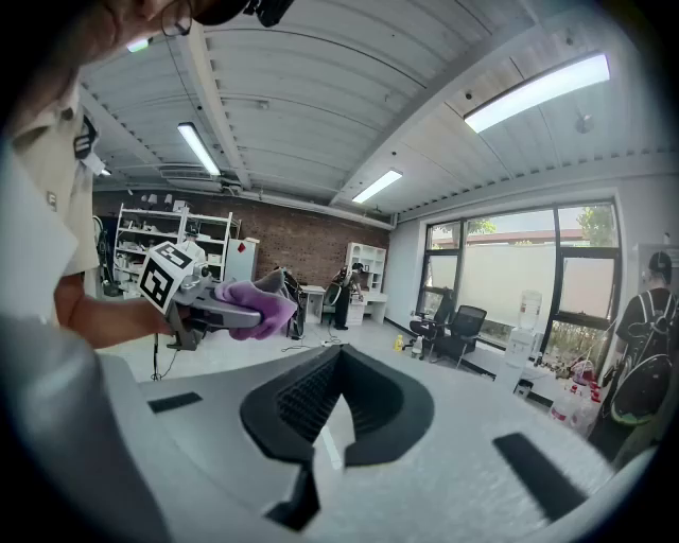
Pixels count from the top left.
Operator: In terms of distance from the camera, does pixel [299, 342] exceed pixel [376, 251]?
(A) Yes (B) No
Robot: (B)
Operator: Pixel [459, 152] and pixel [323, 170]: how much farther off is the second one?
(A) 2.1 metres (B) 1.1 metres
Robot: (B)
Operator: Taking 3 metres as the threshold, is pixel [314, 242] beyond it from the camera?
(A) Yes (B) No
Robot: (A)
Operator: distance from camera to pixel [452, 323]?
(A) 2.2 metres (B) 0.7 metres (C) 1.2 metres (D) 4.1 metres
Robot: (A)
